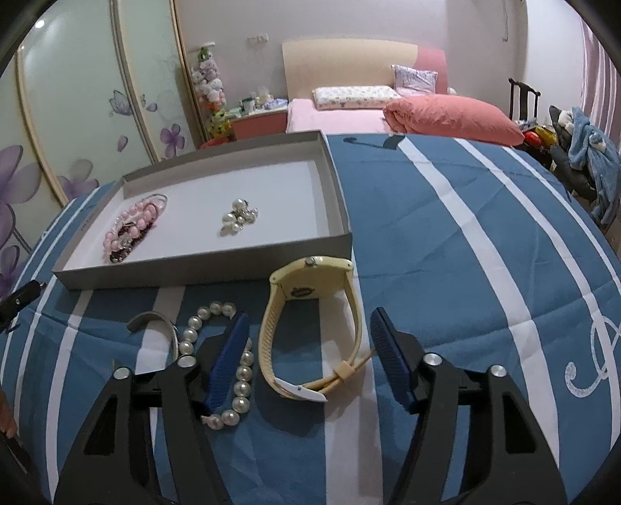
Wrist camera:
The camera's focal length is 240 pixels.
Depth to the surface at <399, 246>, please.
17.7 cm
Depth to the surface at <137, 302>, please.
16.0 cm
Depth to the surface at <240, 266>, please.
15.2 cm
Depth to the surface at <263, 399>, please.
11.1 cm
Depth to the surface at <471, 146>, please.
32.1 cm
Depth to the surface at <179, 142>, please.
156.6 cm
